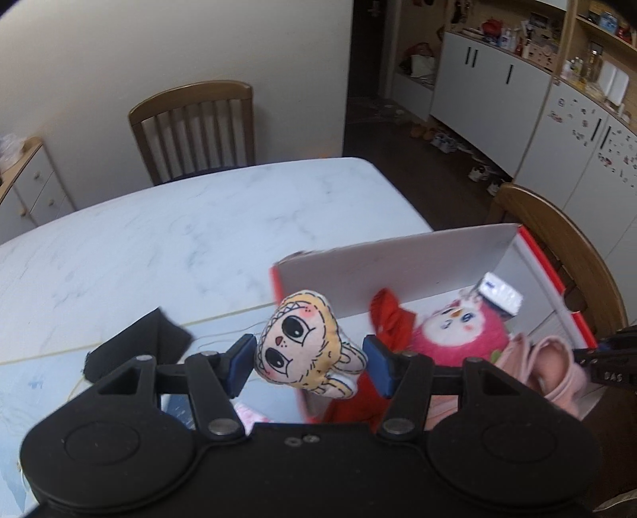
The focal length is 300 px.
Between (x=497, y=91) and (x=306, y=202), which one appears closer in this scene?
(x=306, y=202)

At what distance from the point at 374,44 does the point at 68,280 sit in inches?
118.18

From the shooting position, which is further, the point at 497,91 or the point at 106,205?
the point at 497,91

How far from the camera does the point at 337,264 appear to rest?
10.15 inches

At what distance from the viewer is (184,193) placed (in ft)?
1.525

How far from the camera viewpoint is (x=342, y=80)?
41.12 inches

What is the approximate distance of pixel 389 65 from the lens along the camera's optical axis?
228.3 cm

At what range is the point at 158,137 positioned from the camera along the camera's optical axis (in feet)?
2.967

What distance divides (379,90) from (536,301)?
2993 mm

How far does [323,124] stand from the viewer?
1.191 meters

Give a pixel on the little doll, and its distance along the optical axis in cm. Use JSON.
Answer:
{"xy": [303, 347], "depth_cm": 12.8}

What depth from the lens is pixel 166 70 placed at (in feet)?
2.548

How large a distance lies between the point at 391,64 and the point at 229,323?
2940 mm

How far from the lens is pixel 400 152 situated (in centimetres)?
201.7

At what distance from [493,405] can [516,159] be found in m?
2.062

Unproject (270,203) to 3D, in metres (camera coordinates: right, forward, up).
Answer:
(-0.067, 0.448, 0.106)

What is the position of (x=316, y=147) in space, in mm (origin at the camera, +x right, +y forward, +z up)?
(13, 1279, 572)

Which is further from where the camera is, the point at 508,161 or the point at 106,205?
the point at 508,161
